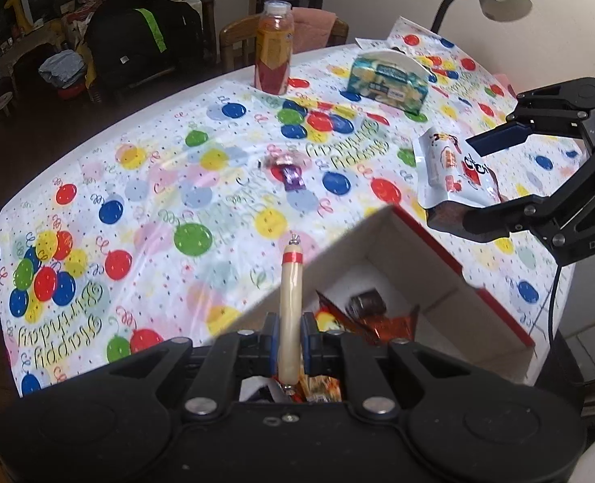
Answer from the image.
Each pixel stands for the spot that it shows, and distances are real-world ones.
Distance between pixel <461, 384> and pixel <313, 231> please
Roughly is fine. Best guess: 13 inches.
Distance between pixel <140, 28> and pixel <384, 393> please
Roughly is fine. Best guess: 77 inches.
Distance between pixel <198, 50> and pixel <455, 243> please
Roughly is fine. Best guess: 74 inches.
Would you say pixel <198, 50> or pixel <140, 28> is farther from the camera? I'd go with pixel <198, 50>.
